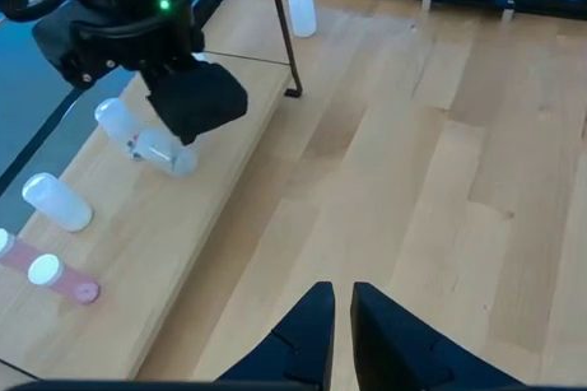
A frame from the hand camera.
Dragging a cursor across the photo from the left edge to the right edge, which would it pass first, the white-capped bottle at <150, 144> or the pink-tinted bottle at <51, 274>?
Answer: The pink-tinted bottle.
Should a person facing the camera turn left to look at the white-capped bottle at <150, 144>?
Answer: No.
Ranked by vertical place in the image, with rank 1 nearest the top edge, which of the pink-tinted bottle at <51, 274> or the white bottle at <49, 195> has the lower-numbered rank?
Answer: The white bottle.
